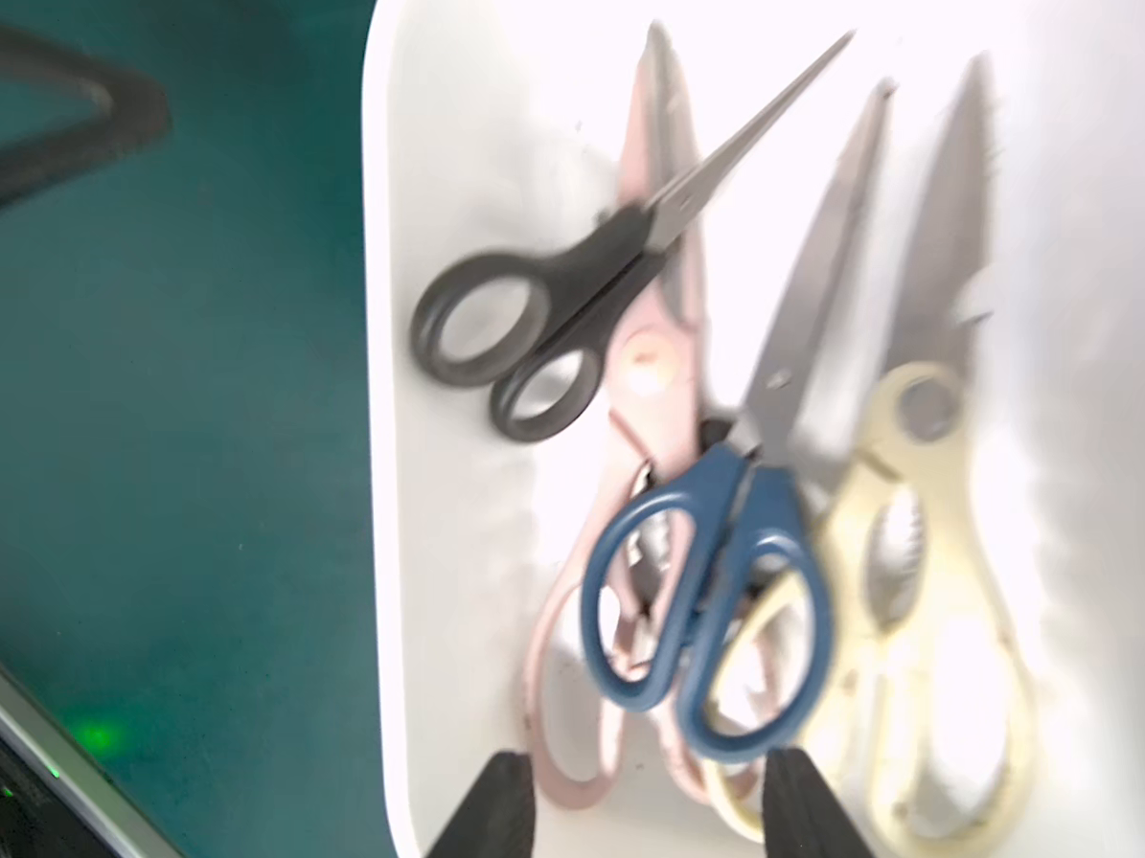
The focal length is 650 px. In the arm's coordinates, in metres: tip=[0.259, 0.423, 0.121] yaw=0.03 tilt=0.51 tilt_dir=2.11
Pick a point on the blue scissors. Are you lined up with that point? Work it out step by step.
Blue scissors: pixel (736, 494)
Where the gripper would land: (696, 639)
Offset right in the image ≈ 0.009 m
Offset up in the image ≈ 0.036 m
Image right, in the arm's axes = (cos(yaw), sin(yaw)) = (cos(0.03), sin(0.03)) = (1.000, 0.030)
Image up, in the arm's axes = (-sin(yaw), cos(yaw)) = (-0.030, 1.000)
Move = offset right × image right + offset up × image up = 0.009 × (1.000, 0.030) + 0.036 × (-0.030, 1.000) = (0.008, 0.036) m
Target = tip + move = (0.259, 0.423) + (0.008, 0.036) = (0.267, 0.459) m
Distance to move = √(0.008² + 0.036²) = 0.037 m
Lined up (within 0.02 m)? 0.037 ≥ 0.02, so no
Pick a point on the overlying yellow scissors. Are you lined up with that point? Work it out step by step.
Overlying yellow scissors: pixel (908, 465)
Where the gripper would land: (696, 639)
Offset right in the image ≈ 0.052 m
Offset up in the image ≈ 0.043 m
Image right, in the arm's axes = (cos(yaw), sin(yaw)) = (cos(0.03), sin(0.03)) = (1.000, 0.030)
Image up, in the arm's axes = (-sin(yaw), cos(yaw)) = (-0.030, 1.000)
Move = offset right × image right + offset up × image up = 0.052 × (1.000, 0.030) + 0.043 × (-0.030, 1.000) = (0.051, 0.045) m
Target = tip + move = (0.259, 0.423) + (0.051, 0.045) = (0.310, 0.468) m
Distance to move = √(0.051² + 0.045²) = 0.068 m
Lined up (within 0.02 m)? 0.068 ≥ 0.02, so no
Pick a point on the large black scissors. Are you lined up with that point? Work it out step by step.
Large black scissors: pixel (583, 282)
Where the gripper would land: (696, 639)
Offset right in the image ≈ -0.030 m
Offset up in the image ≈ 0.088 m
Image right, in the arm's axes = (cos(yaw), sin(yaw)) = (cos(0.03), sin(0.03)) = (1.000, 0.030)
Image up, in the arm's axes = (-sin(yaw), cos(yaw)) = (-0.030, 1.000)
Move = offset right × image right + offset up × image up = -0.030 × (1.000, 0.030) + 0.088 × (-0.030, 1.000) = (-0.033, 0.087) m
Target = tip + move = (0.259, 0.423) + (-0.033, 0.087) = (0.226, 0.510) m
Distance to move = √((-0.033)² + 0.087²) = 0.093 m
Lined up (within 0.02 m)? 0.093 ≥ 0.02, so no
